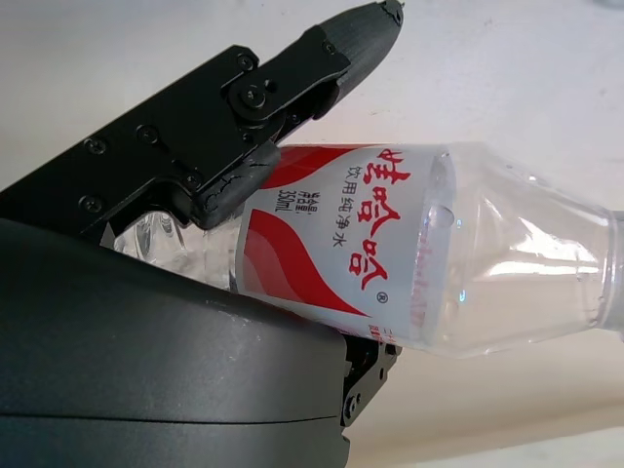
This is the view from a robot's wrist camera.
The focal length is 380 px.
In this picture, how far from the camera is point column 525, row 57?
Approximately 9.8in.

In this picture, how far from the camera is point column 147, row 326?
Approximately 2.2in.

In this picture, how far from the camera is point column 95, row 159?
Approximately 2.7in.

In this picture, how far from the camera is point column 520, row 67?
Approximately 10.0in.

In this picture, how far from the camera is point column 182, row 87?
Approximately 3.0in.

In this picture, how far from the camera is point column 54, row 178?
Approximately 2.6in.

